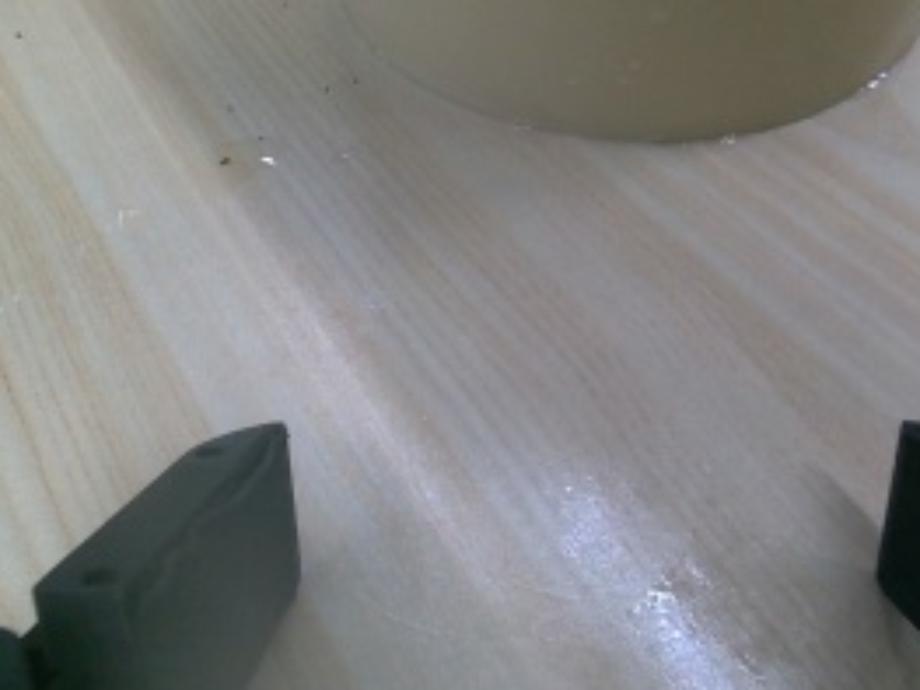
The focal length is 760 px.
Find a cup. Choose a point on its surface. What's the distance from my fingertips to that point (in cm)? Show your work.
Where the fingertips would meet: pixel (583, 463), depth ≈ 11.2 cm
Cup: pixel (599, 68), depth ≈ 13.1 cm
Ahead = object depth − fingertip depth = 13.1 − 11.2 = 1.9 cm
Right of the fingertips ≈ 0.4 cm
Down from the fingertips ≈ -6.7 cm
Straight-line distance = √(ahead² + right² + down²) = √(1.9² + 0.4² + (-6.7)²) = 7.0 cm
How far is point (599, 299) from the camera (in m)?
0.125
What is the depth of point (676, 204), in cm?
13.5
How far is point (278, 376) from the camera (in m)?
0.118
